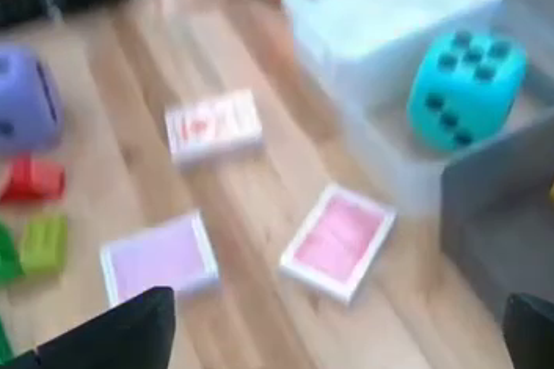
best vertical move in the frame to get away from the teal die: down
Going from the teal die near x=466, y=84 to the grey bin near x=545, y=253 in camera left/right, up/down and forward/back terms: 6.8 centimeters right, 13.8 centimeters down and 0.8 centimeters forward.
